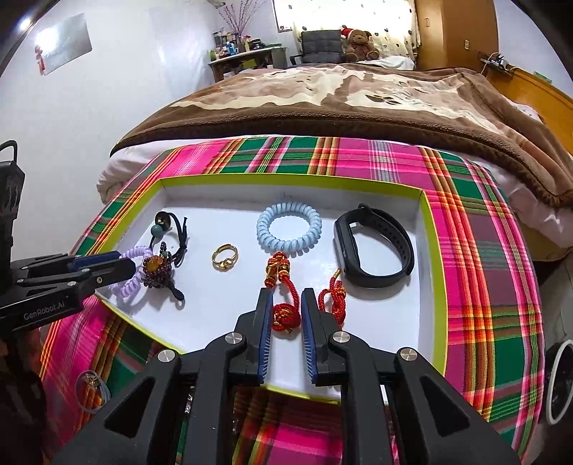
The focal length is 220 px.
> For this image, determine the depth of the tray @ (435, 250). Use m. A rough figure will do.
0.11
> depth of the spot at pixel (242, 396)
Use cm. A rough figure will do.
11
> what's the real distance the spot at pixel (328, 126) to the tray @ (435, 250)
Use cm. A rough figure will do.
34
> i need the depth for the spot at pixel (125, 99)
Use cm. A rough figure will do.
100
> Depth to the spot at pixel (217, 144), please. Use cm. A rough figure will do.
32
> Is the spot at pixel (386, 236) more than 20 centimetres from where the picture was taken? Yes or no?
no
